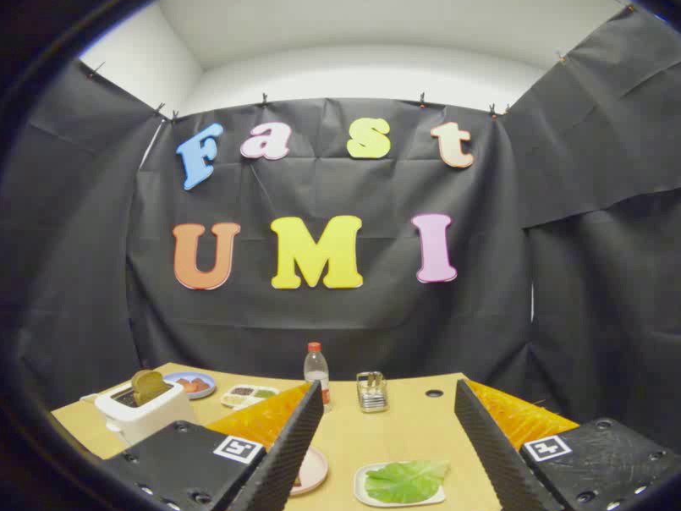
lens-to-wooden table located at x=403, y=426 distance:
52.2 cm.
